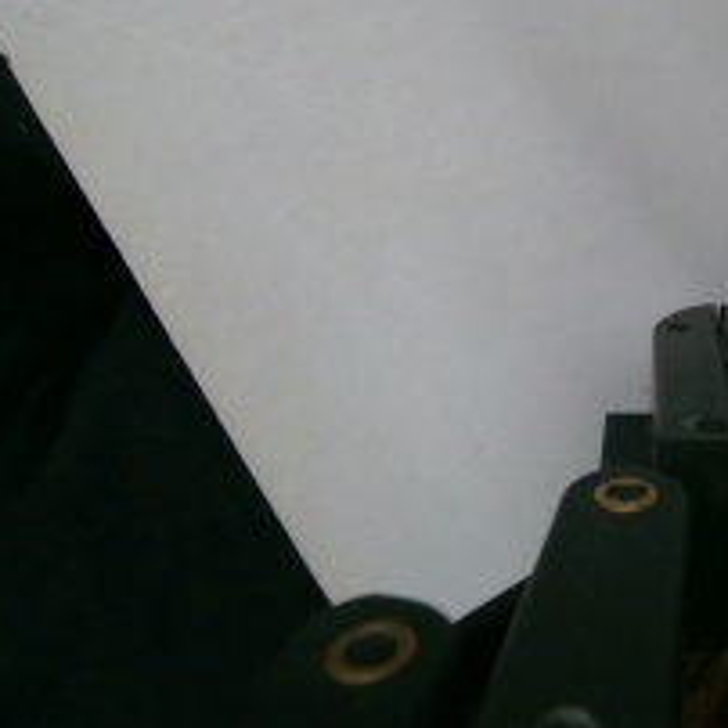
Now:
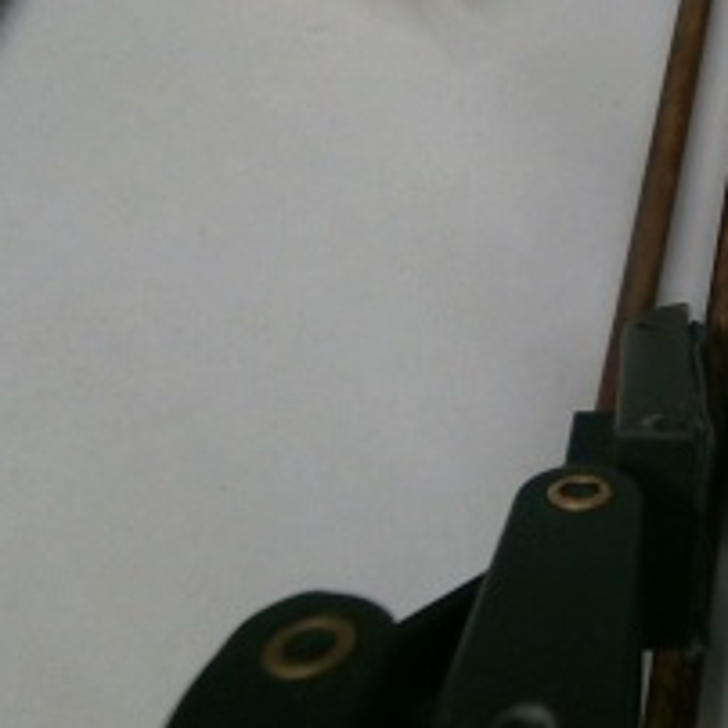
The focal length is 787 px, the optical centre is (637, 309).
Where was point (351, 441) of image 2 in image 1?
[561, 84]
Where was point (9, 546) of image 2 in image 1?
[240, 142]
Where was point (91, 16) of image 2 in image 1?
out of view
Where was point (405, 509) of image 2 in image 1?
[609, 144]
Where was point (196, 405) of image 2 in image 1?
[416, 42]
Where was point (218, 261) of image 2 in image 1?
out of view
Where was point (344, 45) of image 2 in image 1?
out of view
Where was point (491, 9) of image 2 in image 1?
out of view
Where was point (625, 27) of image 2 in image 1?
out of view
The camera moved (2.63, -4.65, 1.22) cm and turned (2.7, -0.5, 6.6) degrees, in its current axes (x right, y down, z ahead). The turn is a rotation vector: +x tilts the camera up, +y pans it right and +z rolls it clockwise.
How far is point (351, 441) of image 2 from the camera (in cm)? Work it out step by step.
Same point in image 1: (561, 84)
Lens distortion: small
Without the rotation = (561, 84) rotated by (-2.7, 0.5, -6.6) degrees = (546, 133)
Shift in y = 133 - 441 = -308 px
Pixels from centre = 133 - 309 = -176 px
Depth = (focal length × move down - pixels from centre × move ahead) / shift = (787 × (-4.65) - (-176) × 1.22) / (-308) = (-3659.55 - (-214.72)) / (-308) = -3444.83 / (-308) = 11.2 cm
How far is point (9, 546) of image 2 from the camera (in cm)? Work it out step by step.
Same point in image 1: (240, 142)
Lens distortion: too large to triangulate
Estimated depth ≈ 11.0 cm
